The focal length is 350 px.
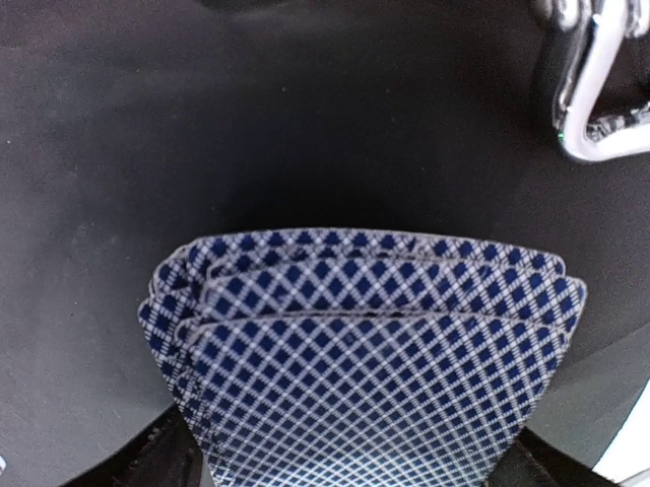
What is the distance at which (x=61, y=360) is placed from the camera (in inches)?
3.38

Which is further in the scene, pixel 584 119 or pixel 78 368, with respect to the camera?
pixel 78 368

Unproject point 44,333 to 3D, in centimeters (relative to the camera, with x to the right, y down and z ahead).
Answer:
(-9.0, 2.9, 8.2)

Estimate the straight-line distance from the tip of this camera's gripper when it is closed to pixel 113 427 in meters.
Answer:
0.083

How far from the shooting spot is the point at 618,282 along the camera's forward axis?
3.01 inches

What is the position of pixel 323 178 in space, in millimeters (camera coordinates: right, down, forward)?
(-1, -12, 64)

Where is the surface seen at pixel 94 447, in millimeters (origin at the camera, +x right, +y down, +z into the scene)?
(-100, 90, 108)

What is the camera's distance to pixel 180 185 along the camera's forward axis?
6.5cm

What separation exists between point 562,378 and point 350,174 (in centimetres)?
9.9

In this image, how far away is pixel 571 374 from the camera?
3.58 inches

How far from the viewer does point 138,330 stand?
3.11 inches

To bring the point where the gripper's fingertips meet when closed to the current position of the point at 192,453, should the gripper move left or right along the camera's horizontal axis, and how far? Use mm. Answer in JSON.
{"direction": "left", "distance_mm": 37}

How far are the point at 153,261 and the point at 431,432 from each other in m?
0.070

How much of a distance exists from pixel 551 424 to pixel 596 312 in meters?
0.056

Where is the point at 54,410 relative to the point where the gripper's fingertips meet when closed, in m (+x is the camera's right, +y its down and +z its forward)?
(-0.113, 0.017, 0.005)

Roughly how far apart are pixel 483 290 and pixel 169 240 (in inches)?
2.44

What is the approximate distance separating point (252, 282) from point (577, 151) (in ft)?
0.211

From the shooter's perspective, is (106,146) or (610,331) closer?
(106,146)

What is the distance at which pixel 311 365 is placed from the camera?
0.052 meters

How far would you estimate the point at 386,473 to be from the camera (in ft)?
0.221

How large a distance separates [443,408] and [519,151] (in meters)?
0.053

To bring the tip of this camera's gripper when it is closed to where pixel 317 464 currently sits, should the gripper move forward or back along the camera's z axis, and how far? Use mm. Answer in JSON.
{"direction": "back", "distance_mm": 29}

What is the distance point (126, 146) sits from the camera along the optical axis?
6.1cm

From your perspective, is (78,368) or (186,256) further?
(78,368)

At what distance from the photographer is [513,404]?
55mm
